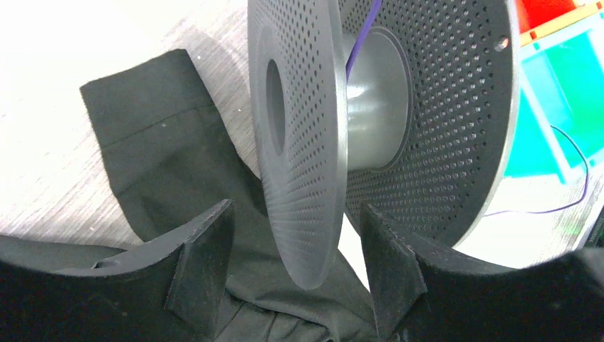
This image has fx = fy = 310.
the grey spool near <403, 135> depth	6.4 inches
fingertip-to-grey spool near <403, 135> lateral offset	Right 2.2 inches
